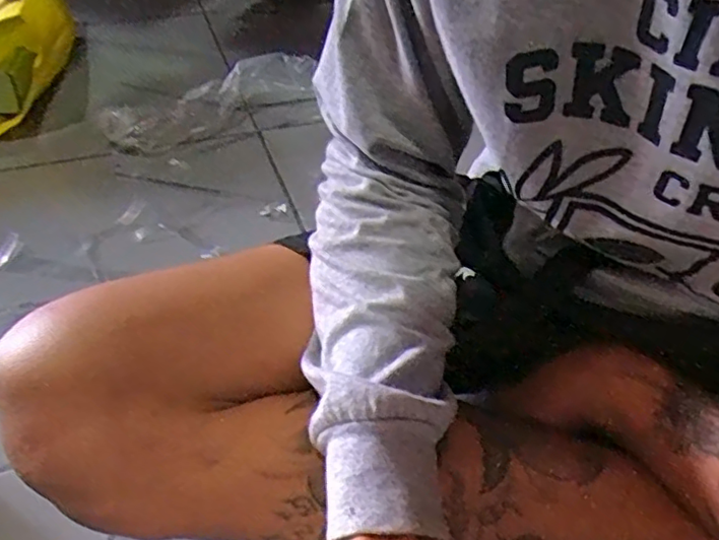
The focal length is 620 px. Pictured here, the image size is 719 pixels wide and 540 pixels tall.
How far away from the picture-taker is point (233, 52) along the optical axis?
3.196 feet

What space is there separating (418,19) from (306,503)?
251 mm

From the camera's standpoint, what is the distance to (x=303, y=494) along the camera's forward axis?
1.064ft

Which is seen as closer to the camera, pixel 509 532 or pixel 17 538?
pixel 509 532

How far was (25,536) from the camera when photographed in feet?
1.328

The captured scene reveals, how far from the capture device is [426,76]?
1.054 feet

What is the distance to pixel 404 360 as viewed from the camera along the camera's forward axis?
1.044ft

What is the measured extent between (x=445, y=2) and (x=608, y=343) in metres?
0.240

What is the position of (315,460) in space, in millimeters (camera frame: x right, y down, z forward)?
(-23, 100, 326)

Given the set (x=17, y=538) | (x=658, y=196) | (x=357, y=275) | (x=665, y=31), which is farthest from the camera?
(x=17, y=538)

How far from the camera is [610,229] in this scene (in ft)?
1.025

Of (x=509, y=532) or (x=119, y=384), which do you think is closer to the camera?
(x=119, y=384)

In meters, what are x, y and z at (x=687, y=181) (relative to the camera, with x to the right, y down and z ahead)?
(0.139, -0.038, 0.263)

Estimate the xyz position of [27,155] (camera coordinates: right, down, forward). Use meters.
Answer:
(-0.356, -0.123, 0.665)

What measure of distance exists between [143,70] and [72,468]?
678mm

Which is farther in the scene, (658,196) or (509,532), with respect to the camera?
(509,532)

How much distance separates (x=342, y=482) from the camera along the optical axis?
27.9 cm

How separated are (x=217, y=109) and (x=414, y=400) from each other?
0.546 meters

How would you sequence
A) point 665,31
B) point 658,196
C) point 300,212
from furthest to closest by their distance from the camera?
point 300,212 → point 658,196 → point 665,31

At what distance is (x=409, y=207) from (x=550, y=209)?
8.3 centimetres

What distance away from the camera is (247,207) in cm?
66.7

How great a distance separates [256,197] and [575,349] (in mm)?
398

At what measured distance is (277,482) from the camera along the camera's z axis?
320 mm
